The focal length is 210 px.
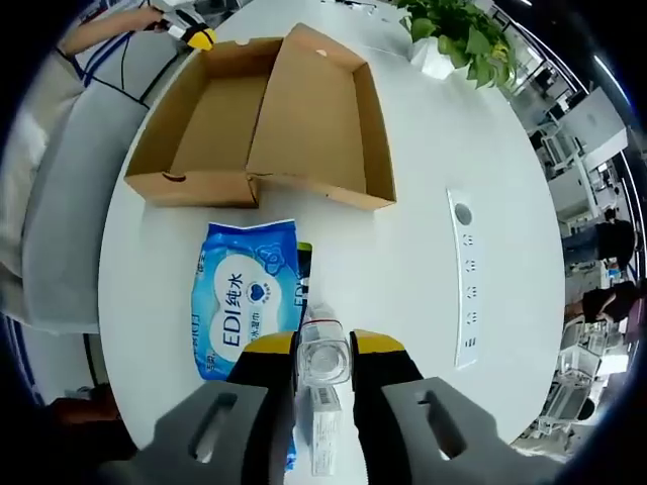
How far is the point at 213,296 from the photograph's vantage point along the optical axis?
0.626 feet

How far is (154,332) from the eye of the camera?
193 mm

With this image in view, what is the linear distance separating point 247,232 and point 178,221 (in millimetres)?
116

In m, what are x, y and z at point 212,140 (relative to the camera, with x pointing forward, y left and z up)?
(0.263, 0.165, 0.146)

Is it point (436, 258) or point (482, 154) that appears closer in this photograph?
point (436, 258)

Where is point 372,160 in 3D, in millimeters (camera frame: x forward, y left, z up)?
(263, -64, 104)

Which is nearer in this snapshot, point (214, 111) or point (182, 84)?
point (182, 84)

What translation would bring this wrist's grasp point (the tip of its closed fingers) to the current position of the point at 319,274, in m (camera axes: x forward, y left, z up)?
(0.117, 0.016, 0.014)

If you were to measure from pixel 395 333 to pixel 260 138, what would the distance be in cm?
26.9

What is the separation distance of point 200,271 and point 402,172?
301 mm

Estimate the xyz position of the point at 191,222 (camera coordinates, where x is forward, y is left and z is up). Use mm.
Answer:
(234, 169, 21)

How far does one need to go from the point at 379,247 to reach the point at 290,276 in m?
0.121

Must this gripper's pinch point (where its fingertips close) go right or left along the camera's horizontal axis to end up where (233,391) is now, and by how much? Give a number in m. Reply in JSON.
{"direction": "left", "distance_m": 0.040}

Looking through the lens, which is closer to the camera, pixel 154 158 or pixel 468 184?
pixel 154 158

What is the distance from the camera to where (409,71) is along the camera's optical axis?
0.390 metres

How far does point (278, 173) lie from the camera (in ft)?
0.610

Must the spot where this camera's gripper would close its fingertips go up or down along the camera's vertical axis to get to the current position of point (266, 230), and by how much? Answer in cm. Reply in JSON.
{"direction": "up", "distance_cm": 6.4}

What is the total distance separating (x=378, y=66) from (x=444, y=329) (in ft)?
1.831

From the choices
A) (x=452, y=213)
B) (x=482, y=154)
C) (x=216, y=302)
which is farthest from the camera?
(x=482, y=154)

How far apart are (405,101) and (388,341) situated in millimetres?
439

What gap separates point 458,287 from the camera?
26.7 centimetres

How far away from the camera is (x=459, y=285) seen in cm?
26.8

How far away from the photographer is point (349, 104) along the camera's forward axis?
0.288 metres

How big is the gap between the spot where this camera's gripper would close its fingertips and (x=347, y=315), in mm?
116

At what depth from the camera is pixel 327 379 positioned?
0.305 feet

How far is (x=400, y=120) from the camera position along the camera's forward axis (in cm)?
32.7

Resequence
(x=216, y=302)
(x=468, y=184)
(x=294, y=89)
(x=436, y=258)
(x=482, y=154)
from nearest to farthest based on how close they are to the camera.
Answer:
1. (x=216, y=302)
2. (x=294, y=89)
3. (x=436, y=258)
4. (x=468, y=184)
5. (x=482, y=154)
